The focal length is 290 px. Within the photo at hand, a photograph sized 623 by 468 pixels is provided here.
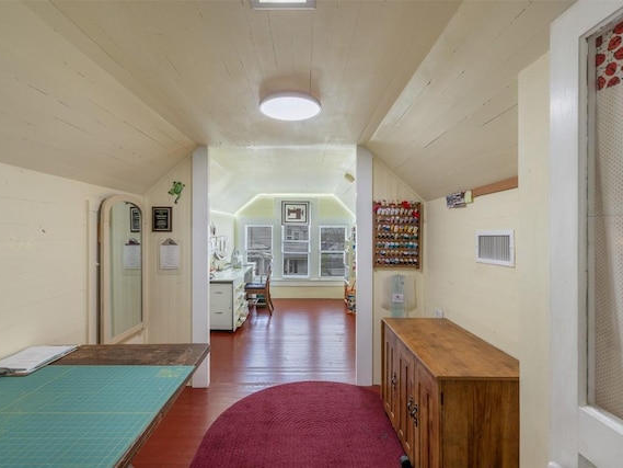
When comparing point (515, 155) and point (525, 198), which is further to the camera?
point (515, 155)

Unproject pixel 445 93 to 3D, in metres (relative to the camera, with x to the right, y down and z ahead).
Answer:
(0.68, -0.71, 1.46)

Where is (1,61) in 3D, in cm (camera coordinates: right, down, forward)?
(-117, -65, 111)

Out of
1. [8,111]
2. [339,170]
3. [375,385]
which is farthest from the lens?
[339,170]

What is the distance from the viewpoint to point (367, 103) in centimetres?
182

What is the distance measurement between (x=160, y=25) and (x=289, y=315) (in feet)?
15.6

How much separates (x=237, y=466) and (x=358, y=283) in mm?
1636

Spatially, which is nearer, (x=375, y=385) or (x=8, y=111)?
(x=8, y=111)

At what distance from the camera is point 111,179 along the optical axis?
2.20m

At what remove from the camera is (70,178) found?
1.86 m

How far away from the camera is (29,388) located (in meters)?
1.18

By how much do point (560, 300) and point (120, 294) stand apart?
110 inches

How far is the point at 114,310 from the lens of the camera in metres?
2.30

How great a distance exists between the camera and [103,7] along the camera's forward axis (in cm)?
106

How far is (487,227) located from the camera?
1863mm

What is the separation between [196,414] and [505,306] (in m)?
2.41

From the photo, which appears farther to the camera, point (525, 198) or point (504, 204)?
point (504, 204)

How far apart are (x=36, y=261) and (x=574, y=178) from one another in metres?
2.34

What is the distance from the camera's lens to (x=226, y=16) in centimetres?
111

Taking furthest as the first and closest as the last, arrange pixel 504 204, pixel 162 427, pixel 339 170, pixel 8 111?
pixel 339 170 > pixel 162 427 > pixel 504 204 > pixel 8 111

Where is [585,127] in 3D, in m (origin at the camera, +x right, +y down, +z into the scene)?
(0.60, -0.23, 0.62)

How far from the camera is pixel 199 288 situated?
2707 millimetres

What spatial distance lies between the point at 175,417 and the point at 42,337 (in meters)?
1.18
